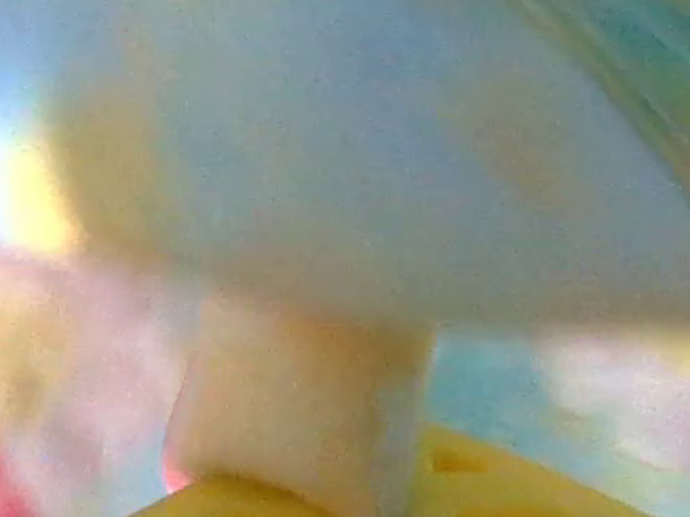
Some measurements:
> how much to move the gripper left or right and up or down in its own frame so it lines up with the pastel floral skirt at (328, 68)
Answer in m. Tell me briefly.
Shift 0.009 m left and 0.024 m up.
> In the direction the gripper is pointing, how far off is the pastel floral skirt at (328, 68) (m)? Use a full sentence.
In the gripper's forward direction, the gap from the tips to the pastel floral skirt at (328, 68) measures 0.064 m.
